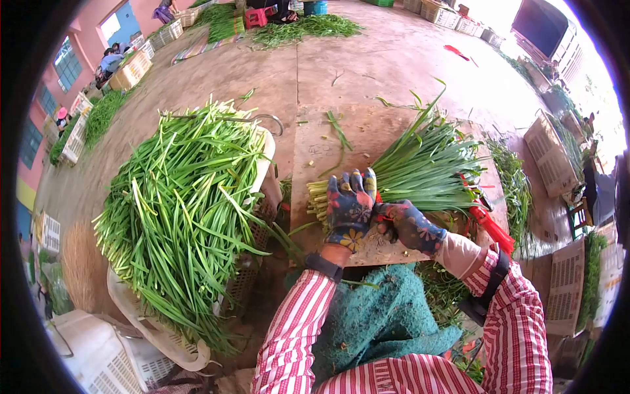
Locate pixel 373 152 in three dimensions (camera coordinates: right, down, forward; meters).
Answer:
(0.119, -0.113, 0.477)

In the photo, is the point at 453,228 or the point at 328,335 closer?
the point at 328,335

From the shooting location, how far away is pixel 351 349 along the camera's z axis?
300 millimetres

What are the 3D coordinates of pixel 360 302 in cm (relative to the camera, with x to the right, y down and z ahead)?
(6.4, 18.8, 32.8)

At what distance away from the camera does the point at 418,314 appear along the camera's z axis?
334 millimetres

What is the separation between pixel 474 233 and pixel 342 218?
35.9 cm

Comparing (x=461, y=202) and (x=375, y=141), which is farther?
(x=375, y=141)

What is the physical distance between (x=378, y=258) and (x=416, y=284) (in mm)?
105

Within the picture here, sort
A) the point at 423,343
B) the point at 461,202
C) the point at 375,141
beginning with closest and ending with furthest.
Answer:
the point at 423,343 → the point at 461,202 → the point at 375,141

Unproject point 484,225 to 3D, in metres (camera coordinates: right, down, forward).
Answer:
(0.412, 0.069, 0.398)

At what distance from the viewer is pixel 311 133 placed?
0.489 meters

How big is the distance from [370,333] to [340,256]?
0.554ft

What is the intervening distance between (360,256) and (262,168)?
0.296m

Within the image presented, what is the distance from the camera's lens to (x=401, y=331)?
1.074 feet

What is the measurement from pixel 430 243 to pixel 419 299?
0.165 metres

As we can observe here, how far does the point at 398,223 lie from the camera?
305 millimetres

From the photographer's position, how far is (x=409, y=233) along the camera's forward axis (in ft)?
0.966

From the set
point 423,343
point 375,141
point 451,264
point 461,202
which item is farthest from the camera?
point 375,141

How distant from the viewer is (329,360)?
294mm

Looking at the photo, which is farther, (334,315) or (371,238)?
(371,238)

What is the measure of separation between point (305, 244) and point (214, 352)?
0.340m

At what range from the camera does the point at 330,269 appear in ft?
0.979

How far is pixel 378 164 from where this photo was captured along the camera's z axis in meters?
0.382
